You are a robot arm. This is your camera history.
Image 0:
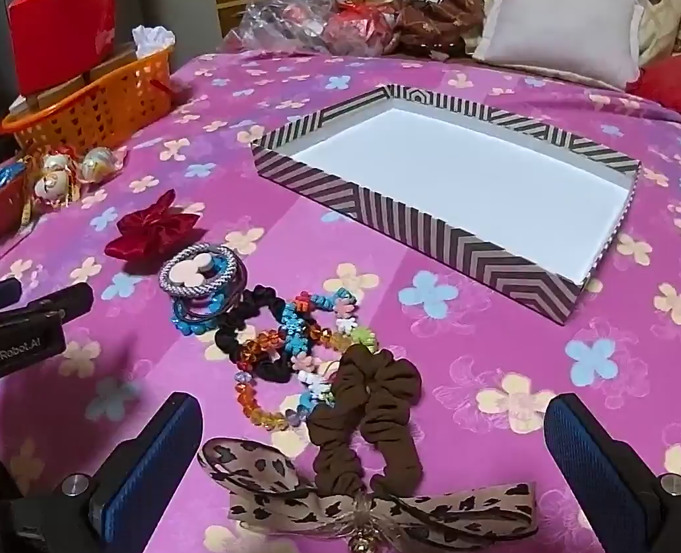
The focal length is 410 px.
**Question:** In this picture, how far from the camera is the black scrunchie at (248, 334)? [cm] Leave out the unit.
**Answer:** 25.6

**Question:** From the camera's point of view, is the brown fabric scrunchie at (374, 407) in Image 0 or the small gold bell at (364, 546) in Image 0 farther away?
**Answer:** brown fabric scrunchie

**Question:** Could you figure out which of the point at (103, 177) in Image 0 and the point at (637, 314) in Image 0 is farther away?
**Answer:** point at (103, 177) in Image 0

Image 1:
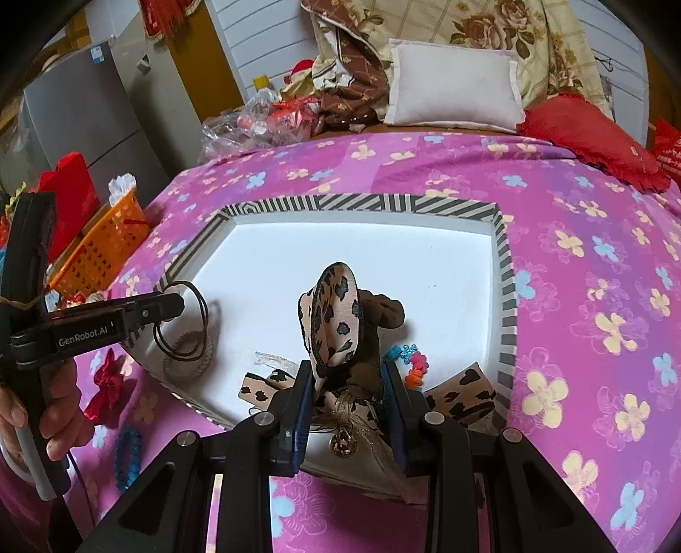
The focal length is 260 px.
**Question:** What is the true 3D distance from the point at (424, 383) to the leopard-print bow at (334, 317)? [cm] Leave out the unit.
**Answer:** 7.7

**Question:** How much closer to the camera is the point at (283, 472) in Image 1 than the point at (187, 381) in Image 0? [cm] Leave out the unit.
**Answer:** 16.8

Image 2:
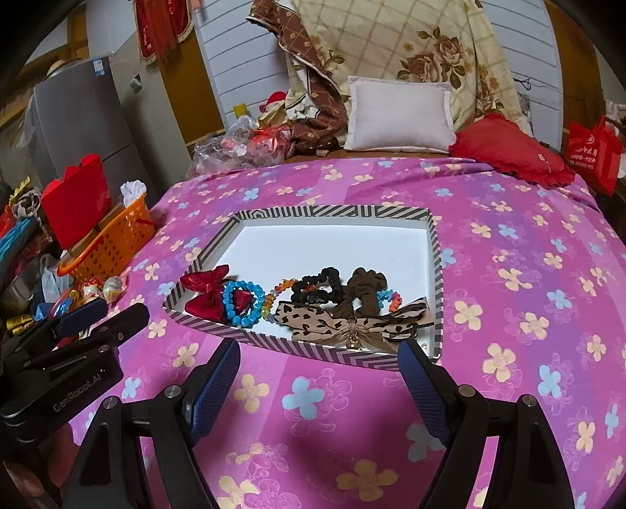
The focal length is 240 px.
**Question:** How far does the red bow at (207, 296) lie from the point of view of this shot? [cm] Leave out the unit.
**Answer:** 26.8

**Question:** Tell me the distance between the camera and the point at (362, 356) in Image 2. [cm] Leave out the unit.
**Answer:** 19.0

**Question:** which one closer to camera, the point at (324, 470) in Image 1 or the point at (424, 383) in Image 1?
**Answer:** point at (324, 470) in Image 1

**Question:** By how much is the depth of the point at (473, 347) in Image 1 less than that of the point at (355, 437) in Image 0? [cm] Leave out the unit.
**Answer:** 3.8

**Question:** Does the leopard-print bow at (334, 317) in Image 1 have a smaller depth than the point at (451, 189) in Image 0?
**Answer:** Yes.

